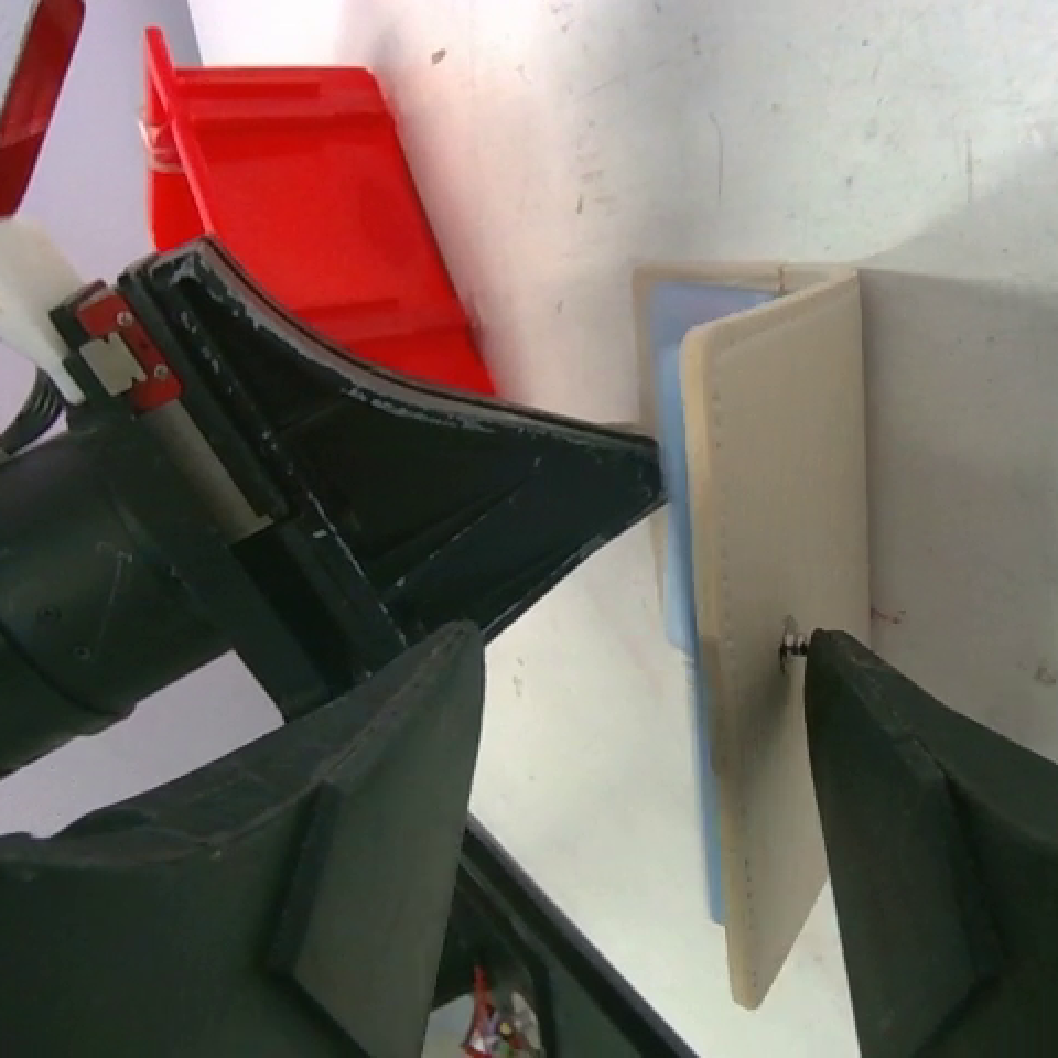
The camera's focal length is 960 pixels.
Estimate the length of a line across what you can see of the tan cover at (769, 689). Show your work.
True size ≈ 13.9 cm
Endpoints: (746, 266), (784, 957)
Apparent size = √((784 - 746)² + (957 - 266)²) = 692 px
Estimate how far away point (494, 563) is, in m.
0.223
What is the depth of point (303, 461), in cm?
19.3
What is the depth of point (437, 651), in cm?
12.7
